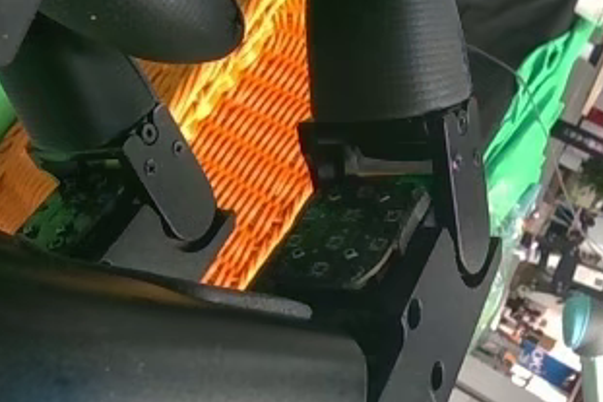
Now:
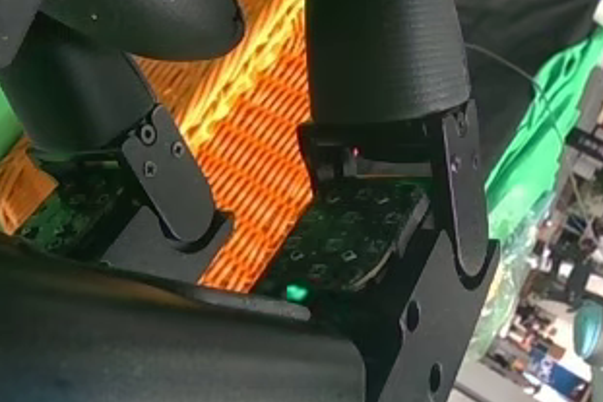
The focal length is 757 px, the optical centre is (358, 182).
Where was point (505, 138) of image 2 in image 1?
[489, 132]
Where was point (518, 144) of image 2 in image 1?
[503, 138]
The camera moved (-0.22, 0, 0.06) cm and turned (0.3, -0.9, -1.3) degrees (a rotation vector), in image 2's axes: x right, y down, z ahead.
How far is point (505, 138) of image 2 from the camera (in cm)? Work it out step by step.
Same point in image 1: (489, 132)
Lens distortion: small
Without the rotation = (489, 132) rotated by (-0.3, 0.9, 1.3) degrees = (502, 139)
Disparity in x = 502 - 505 = -3 px, too small to triangulate
Estimated depth: about 103.6 cm
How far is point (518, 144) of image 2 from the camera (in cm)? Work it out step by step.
Same point in image 1: (503, 138)
Lens distortion: small
Without the rotation = (503, 138) rotated by (-0.3, 0.9, 1.3) degrees = (516, 145)
Disparity in x = 516 - 518 = -2 px, too small to triangulate
Estimated depth: about 108.4 cm
